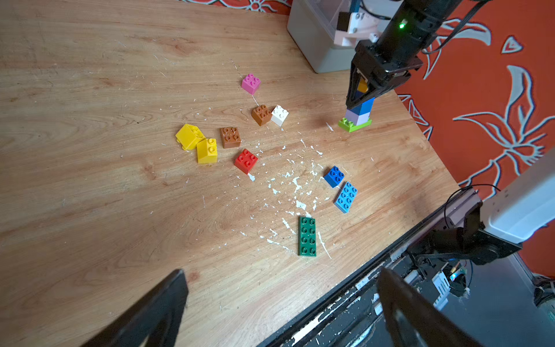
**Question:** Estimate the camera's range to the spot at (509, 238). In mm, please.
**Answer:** 333 mm.

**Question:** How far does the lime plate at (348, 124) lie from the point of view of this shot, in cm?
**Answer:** 42.9 cm.

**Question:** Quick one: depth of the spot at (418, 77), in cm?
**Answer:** 68.0 cm.

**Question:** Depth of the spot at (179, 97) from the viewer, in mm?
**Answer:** 386 mm.

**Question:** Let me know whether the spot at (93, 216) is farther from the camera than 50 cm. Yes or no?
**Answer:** No.

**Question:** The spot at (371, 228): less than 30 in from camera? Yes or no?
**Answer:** Yes.

